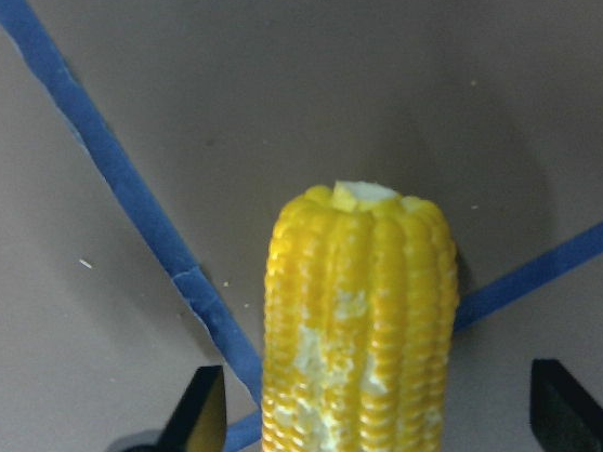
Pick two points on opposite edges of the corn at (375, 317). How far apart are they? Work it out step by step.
Actual span ≈ 4.7 cm
Endpoints: (265, 315), (453, 320)
Span in pixels = sqrt((453 - 265)^2 + (320 - 315)^2) = 188 px
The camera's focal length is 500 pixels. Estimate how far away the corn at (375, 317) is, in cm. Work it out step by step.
Depth = focal length * actual span / span in pixels = 500 * 4.7 / 188 = 12.5 cm
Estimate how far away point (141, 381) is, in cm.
16.8
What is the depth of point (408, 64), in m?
0.154
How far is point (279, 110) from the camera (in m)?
0.155
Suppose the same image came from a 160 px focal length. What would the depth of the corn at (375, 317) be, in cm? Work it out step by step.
Depth = focal length * actual span / span in pixels = 160 * 4.7 / 188 = 4.0 cm
